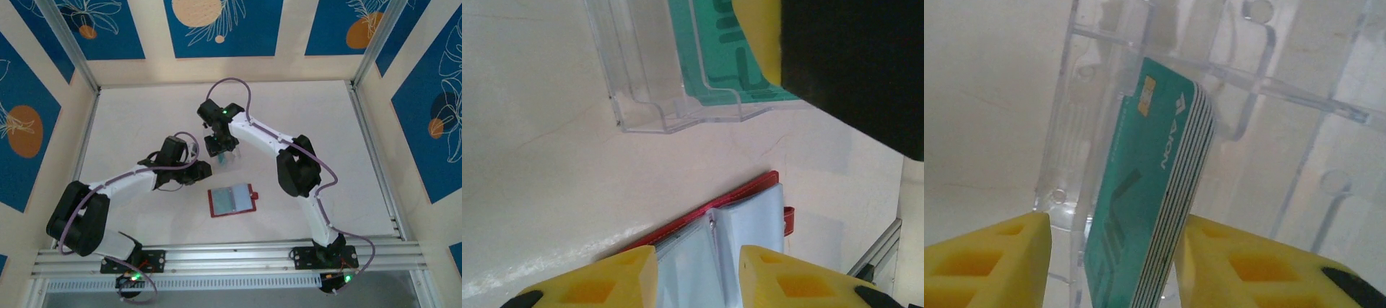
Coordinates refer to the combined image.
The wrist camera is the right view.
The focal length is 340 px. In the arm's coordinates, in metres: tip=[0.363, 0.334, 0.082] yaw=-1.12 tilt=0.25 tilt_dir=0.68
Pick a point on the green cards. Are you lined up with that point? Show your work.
Green cards: pixel (1154, 194)
Going straight down, the gripper lands at: (1114, 210)
Offset right in the picture ≈ 0.011 m
Offset up in the picture ≈ 0.011 m
Picture right, in the arm's axes = (cos(yaw), sin(yaw)) = (cos(-1.12), sin(-1.12)) = (0.436, -0.900)
Picture up, in the arm's axes = (-sin(yaw), cos(yaw)) = (0.900, 0.436)
Move = offset right × picture right + offset up × picture up = 0.011 × (0.436, -0.900) + 0.011 × (0.900, 0.436) = (0.015, -0.005) m
Goal = tip + move = (0.363, 0.334) + (0.015, -0.005) = (0.378, 0.329) m
Distance to move = √(0.015² + (-0.005)²) = 0.016 m
Lined up (within 0.02 m)? 0.016 < 0.02, so yes
